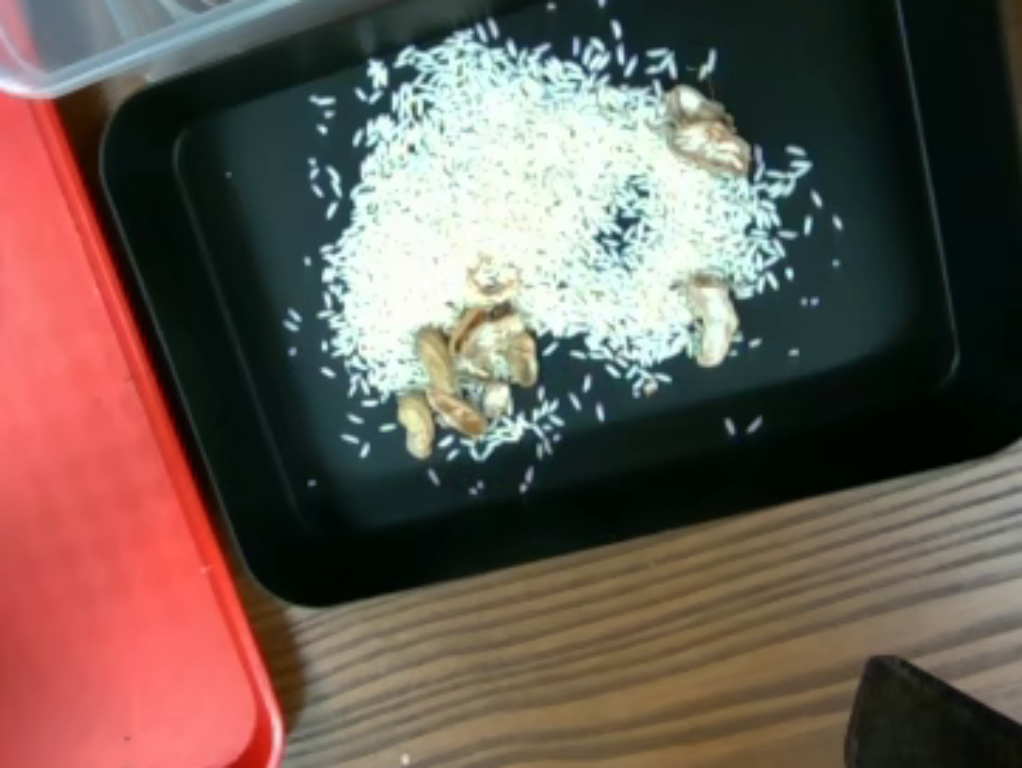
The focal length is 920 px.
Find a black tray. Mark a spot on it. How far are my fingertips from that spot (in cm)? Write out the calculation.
Where the fingertips would meet: pixel (407, 699), depth ~ 9.5 cm
Black tray: pixel (848, 24), depth ~ 29.3 cm
Ahead = object depth - fingertip depth = 29.3 - 9.5 = 19.8 cm
Right of the fingertips ~ 14.2 cm
Down from the fingertips ~ -14.4 cm
Distance = sqrt(ahead**2 + right**2 + down**2) = sqrt(19.8**2 + 14.2**2 + (-14.4)**2) = 28.3 cm
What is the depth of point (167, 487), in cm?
36.1
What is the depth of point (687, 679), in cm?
35.7
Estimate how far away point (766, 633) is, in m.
0.349
